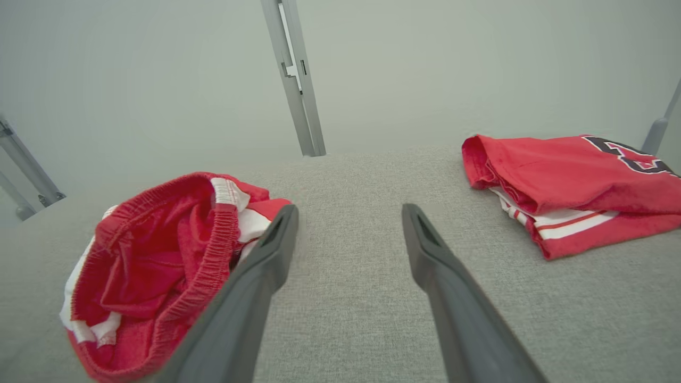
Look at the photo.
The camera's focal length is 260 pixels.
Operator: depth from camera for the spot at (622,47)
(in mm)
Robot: 582 mm.
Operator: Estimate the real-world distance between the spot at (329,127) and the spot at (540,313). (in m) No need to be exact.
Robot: 0.65 m.
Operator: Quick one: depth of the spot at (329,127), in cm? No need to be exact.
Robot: 75 cm.
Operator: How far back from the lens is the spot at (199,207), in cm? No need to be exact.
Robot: 22 cm.
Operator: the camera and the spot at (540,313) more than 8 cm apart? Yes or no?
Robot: Yes.
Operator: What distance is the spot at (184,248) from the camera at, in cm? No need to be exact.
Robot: 22 cm.
